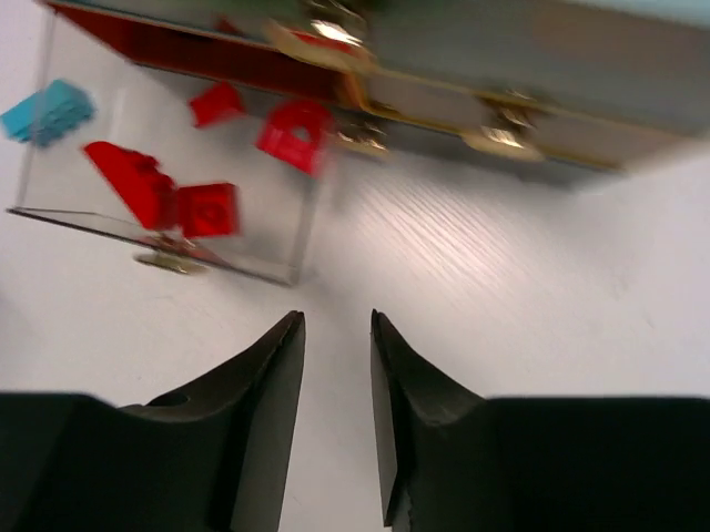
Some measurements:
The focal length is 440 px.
If I'm looking through this camera, how far away is the spot at pixel (103, 318)? Report lengths in cm. Just the number. 38.6
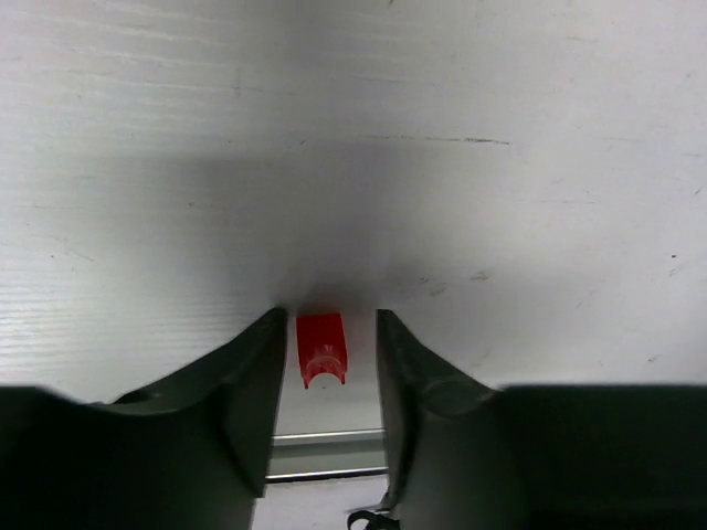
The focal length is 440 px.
If I'm looking through this camera, how far away is the spot at pixel (338, 481)? Report lengths in cm. Just the number. 25.1
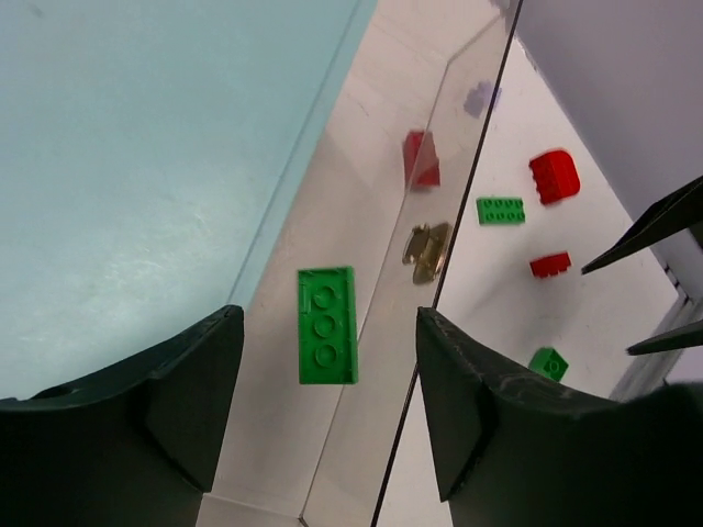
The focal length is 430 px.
If I'm looking through this camera, how far away is the spot at pixel (466, 472)? Report lengths in cm. Just the number. 8.7
